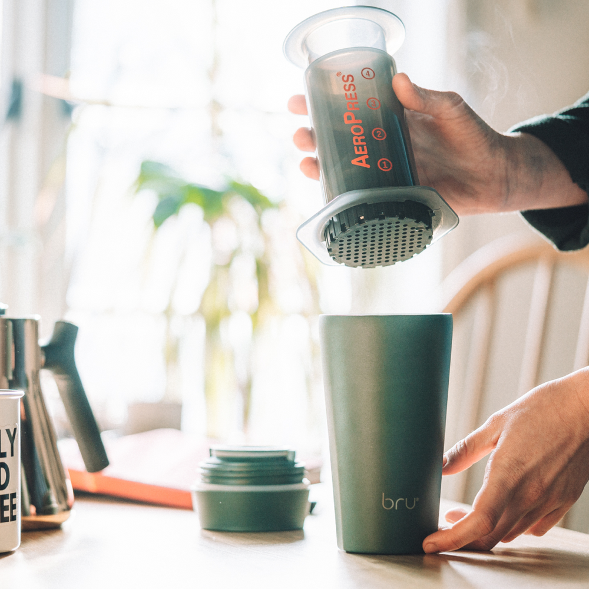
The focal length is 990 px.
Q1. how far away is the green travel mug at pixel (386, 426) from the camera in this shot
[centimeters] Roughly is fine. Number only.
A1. 61

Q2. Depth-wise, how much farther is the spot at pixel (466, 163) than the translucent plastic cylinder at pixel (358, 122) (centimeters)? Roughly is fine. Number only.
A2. 21

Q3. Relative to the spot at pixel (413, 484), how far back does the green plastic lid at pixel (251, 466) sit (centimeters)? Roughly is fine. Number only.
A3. 9

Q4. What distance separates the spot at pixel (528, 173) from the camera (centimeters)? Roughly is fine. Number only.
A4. 87

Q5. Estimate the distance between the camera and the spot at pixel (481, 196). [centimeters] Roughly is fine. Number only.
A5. 87

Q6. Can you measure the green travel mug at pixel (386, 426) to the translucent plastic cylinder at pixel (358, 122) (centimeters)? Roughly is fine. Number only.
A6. 19

